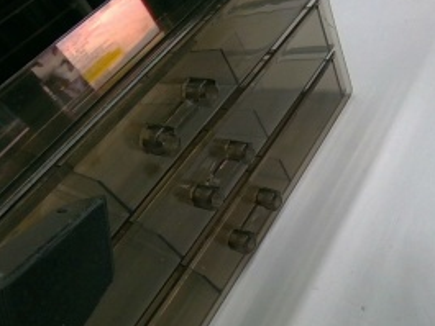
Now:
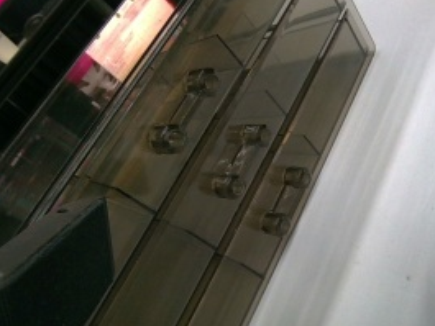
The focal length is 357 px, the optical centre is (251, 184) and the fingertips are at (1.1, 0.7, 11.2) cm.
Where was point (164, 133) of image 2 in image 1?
[158, 133]
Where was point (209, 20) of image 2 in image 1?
[215, 33]
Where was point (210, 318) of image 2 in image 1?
out of view
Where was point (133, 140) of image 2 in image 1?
[122, 135]
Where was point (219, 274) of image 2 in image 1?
[181, 283]
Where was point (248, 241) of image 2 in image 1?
[213, 254]
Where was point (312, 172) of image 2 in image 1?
[282, 197]
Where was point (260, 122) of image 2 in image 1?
[244, 140]
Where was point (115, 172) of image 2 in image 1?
[99, 166]
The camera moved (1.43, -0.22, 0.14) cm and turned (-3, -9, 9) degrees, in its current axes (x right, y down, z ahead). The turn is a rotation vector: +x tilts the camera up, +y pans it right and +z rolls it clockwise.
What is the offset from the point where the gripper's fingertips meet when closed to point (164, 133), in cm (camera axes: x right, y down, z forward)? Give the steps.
In image 1: (158, 133)
Lens distortion: small
Without the rotation = (158, 133) rotated by (3, 9, -9) degrees = (207, 126)
Shift in x = 207 − 164 = 43 px
Pixels from centre = 207 − 251 = -44 px
Depth = (focal length × move right − pixels from centre × move ahead) ÷ shift = (357 × 1.43 − (-44) × 0.14) ÷ 43 = (510.51 − (-6.16)) ÷ 43 = 516.67 ÷ 43 = 12.0 cm
Right of the camera = (x − centre x) × depth ÷ focal length = (164 − 251) × 12.0 ÷ 357 = -2.9 cm
Down from the camera = (y − centre y) × depth ÷ focal length = (133 − 184) × 12.0 ÷ 357 = -1.7 cm
From the fingertips = (right, down, depth) − fingertips = (-2.9, -1.7, 12.0) − (1.1, 0.7, 11.2) = (-4.0, -2.4, 0.8) cm
Between the fingers? no
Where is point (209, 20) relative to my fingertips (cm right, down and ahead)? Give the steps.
In image 1: (215, 33)
Lens distortion: small
Without the rotation = (215, 33) rotated by (3, 9, -9) degrees = (246, 15)
Shift in x = 246 − 209 = 37 px
Pixels from centre = 246 − 251 = -5 px
Depth = (focal length × move right − pixels from centre × move ahead) ÷ shift = (357 × 1.43 − (-5) × 0.14) ÷ 37 = (510.51 − (-0.7)) ÷ 37 = 511.21 ÷ 37 = 13.8 cm
Right of the camera = (x − centre x) × depth ÷ focal length = (209 − 251) × 13.8 ÷ 357 = -1.6 cm
Down from the camera = (y − centre y) × depth ÷ focal length = (20 − 184) × 13.8 ÷ 357 = -6.3 cm
From the fingertips = (right, down, depth) − fingertips = (-1.6, -6.3, 13.8) − (1.1, 0.7, 11.2) = (-2.7, -7.0, 2.6) cm
Between the fingers? no
